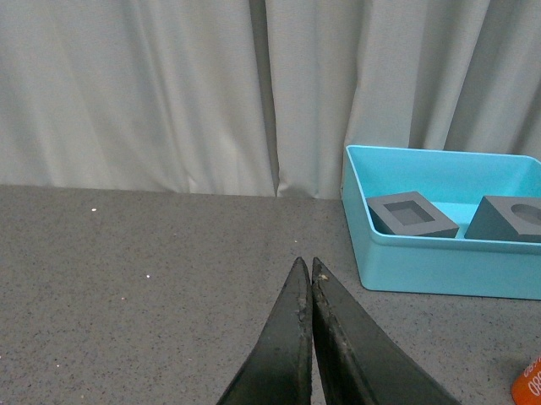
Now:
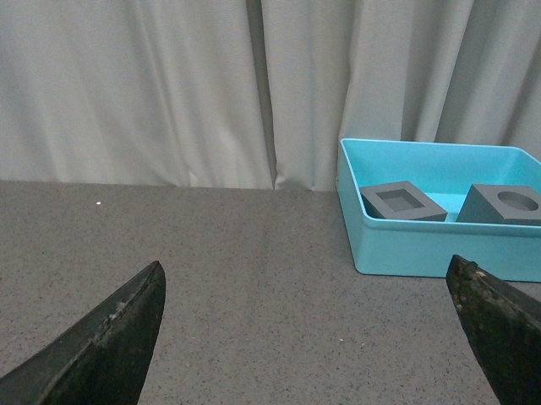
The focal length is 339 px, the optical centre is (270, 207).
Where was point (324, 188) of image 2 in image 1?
[328, 196]
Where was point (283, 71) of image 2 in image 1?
[287, 75]
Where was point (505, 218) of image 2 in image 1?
[519, 233]
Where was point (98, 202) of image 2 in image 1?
[93, 209]
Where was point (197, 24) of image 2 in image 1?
[198, 25]
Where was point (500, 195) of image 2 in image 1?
[513, 208]
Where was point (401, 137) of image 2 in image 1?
[410, 144]
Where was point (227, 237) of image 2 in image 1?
[227, 248]
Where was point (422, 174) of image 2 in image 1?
[430, 183]
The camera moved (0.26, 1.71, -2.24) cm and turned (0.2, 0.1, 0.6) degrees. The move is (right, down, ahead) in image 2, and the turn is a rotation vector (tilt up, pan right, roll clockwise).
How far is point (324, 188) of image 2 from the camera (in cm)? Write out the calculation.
Match in image 1: (328, 196)
Lens distortion: small
With the camera's turn undone = (328, 196) rotated by (-0.2, -0.1, -0.6) degrees = (327, 197)
Parallax in y = 197 - 188 = 9 px, too small to triangulate
Estimated depth ≈ 65.3 cm
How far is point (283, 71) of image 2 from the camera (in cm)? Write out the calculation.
Match in image 1: (287, 75)
Lens distortion: small
With the camera's turn undone = (287, 75) rotated by (-0.2, -0.1, -0.6) degrees = (285, 76)
Parallax in y = 76 - 71 = 5 px, too small to triangulate
Estimated depth ≈ 50.8 cm
